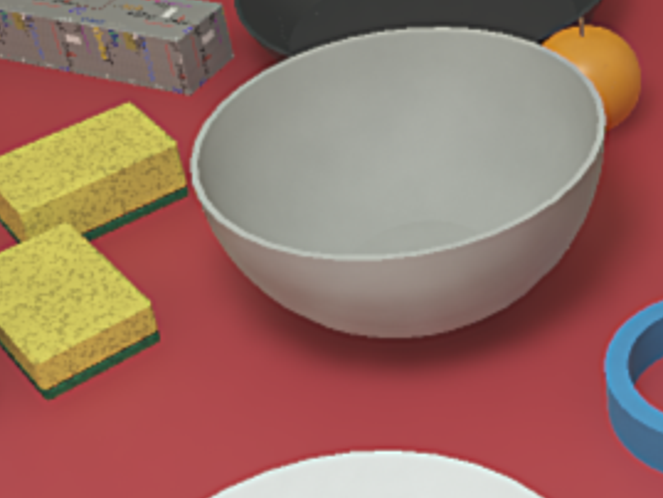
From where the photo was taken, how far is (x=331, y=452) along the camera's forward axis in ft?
2.219

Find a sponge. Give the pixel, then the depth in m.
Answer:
(87,176), 0.817 m

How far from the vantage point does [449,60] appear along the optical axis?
31.14 inches

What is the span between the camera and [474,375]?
2.294ft

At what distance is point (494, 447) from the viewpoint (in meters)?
0.661

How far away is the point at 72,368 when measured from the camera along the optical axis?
73.3 centimetres
